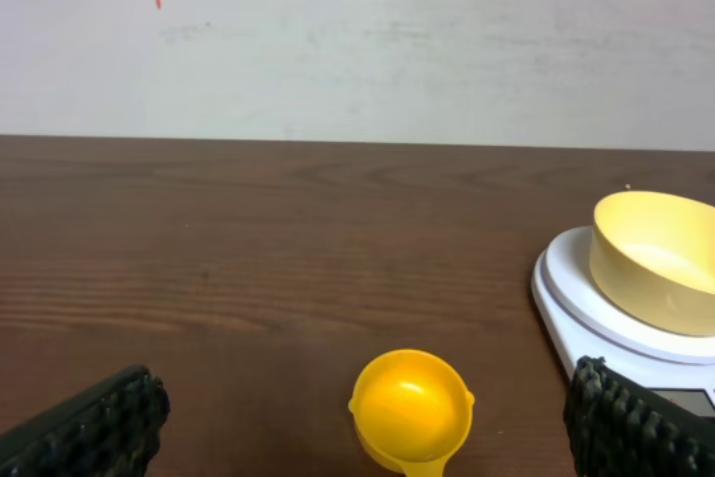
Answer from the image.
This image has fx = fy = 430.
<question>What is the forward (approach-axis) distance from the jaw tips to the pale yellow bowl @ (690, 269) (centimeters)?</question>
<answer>Roughly 20.4 centimeters</answer>
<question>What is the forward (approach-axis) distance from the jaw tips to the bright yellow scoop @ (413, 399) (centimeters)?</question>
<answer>Roughly 11.8 centimeters</answer>
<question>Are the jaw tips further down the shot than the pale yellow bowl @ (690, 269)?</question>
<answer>Yes</answer>
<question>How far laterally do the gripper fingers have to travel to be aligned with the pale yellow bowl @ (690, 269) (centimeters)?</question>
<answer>Right 23.9 centimeters</answer>
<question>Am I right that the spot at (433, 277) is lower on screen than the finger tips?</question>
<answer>No</answer>
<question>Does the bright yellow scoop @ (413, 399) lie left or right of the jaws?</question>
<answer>Right</answer>
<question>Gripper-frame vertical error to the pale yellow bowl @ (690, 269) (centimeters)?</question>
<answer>Down 8.8 centimeters</answer>
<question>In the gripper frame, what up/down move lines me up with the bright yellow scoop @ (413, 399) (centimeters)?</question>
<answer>Down 12.7 centimeters</answer>
